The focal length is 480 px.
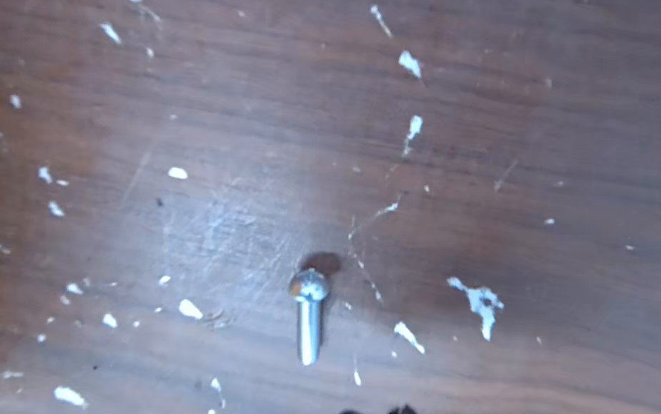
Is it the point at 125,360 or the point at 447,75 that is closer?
the point at 447,75

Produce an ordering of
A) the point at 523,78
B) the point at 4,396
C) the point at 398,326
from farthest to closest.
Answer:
the point at 4,396 → the point at 398,326 → the point at 523,78

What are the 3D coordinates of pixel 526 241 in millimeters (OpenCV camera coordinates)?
(47, 8, 113)

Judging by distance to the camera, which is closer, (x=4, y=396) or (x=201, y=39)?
(x=201, y=39)

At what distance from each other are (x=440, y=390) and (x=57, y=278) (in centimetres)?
10.4

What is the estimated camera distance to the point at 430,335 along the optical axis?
0.408ft

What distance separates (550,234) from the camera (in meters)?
0.111

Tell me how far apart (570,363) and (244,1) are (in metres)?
0.115

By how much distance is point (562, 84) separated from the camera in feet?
0.328

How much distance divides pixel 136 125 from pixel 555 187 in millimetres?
98

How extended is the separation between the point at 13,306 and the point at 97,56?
0.070 metres

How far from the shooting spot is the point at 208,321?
131 millimetres

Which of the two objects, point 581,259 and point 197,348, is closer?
point 581,259

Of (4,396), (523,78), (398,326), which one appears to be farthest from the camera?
(4,396)

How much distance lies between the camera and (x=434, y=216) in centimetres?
11.3

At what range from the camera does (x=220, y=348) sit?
13.3 cm

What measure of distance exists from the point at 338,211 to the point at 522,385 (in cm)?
6.6

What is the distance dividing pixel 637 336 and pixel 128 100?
13.5cm

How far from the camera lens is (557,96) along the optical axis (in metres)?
0.101

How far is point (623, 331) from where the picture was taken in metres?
0.117

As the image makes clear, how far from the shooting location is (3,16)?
0.362ft

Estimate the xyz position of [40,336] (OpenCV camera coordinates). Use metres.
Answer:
(-0.078, 0.032, 0.139)

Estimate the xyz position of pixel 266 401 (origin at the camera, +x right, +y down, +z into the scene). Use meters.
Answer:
(-0.017, 0.050, 0.138)
